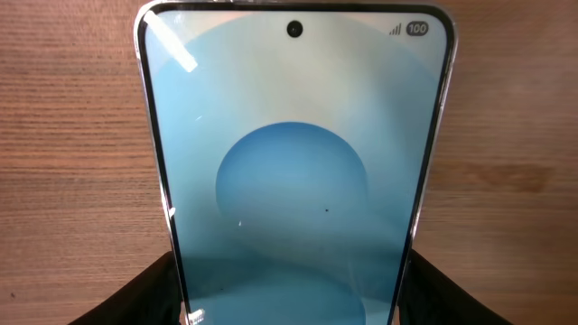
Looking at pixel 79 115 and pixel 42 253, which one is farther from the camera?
pixel 42 253

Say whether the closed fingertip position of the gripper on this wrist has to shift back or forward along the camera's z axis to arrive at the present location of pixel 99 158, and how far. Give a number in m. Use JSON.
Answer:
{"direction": "forward", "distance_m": 0.048}

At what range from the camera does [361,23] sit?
0.064m

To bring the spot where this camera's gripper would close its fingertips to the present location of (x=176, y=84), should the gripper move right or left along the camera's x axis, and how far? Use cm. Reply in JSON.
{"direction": "left", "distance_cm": 2.6}

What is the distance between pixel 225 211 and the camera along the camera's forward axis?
80 mm

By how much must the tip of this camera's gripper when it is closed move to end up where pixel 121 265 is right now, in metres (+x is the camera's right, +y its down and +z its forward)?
(-0.098, 0.027, 0.075)

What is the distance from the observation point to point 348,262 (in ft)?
0.285

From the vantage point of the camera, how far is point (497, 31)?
126mm

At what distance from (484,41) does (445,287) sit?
114 millimetres

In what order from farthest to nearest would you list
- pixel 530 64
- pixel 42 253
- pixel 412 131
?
pixel 42 253 > pixel 530 64 > pixel 412 131

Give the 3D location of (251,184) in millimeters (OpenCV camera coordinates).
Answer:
(-10, 6, 77)

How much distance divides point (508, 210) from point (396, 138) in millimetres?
136

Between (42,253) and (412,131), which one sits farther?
(42,253)

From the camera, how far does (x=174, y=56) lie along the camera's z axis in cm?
6.6

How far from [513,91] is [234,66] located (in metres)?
0.138

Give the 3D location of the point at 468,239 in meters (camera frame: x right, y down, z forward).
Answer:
(0.105, 0.045, 0.171)

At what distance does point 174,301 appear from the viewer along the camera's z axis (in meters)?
0.085

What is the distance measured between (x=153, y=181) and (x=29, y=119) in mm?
61

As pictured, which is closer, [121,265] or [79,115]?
[79,115]

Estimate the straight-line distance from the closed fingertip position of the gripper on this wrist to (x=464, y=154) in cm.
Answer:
11.2

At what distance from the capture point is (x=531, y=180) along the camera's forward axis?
6.16 inches

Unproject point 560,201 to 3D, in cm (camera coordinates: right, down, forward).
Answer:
(15.2, 2.2, 16.3)

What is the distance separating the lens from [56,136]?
13.9 cm

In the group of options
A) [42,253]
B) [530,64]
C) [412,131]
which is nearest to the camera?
[412,131]

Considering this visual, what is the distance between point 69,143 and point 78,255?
0.228 ft

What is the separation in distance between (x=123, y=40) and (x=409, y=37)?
0.116 meters

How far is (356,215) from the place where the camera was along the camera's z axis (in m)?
0.081
